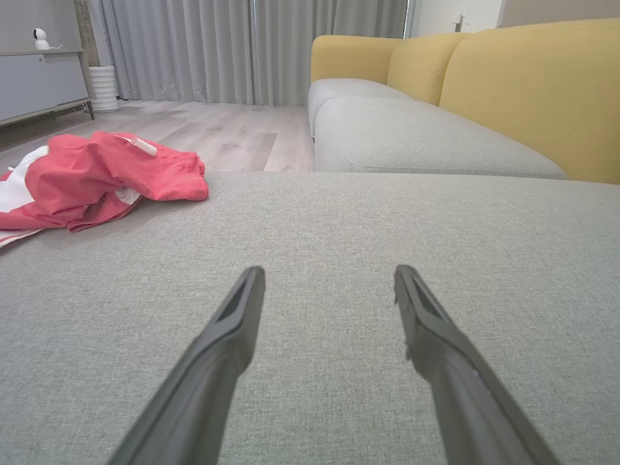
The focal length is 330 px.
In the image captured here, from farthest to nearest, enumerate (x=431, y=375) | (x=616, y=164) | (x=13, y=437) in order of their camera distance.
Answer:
(x=616, y=164) > (x=13, y=437) > (x=431, y=375)

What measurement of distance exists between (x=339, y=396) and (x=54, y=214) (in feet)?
0.981

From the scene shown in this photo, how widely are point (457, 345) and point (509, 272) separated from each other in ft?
0.804

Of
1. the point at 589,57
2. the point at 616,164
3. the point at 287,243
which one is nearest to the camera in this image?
the point at 287,243

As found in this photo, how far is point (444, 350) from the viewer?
70 mm

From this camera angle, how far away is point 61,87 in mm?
2277

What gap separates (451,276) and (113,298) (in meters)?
0.265

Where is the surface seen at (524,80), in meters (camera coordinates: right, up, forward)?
(0.652, 0.465, 0.964)

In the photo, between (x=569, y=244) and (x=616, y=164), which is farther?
(x=616, y=164)

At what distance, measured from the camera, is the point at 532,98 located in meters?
0.919

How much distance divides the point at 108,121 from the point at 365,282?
2979mm

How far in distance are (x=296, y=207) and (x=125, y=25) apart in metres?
3.988

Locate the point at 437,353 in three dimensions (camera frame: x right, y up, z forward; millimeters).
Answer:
(30, -28, 73)

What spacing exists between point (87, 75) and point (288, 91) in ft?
5.988

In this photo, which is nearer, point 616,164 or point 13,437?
point 13,437

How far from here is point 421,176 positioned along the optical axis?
50.8 centimetres

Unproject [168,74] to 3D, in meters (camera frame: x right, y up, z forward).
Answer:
(-1.473, 1.648, 3.532)

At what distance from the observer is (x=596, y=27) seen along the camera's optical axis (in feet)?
2.442

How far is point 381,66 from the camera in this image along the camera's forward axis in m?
2.630

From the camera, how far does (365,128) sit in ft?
2.972

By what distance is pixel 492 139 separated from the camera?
843mm

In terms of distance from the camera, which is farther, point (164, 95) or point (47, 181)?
point (164, 95)

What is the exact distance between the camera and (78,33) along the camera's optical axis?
2.798 m
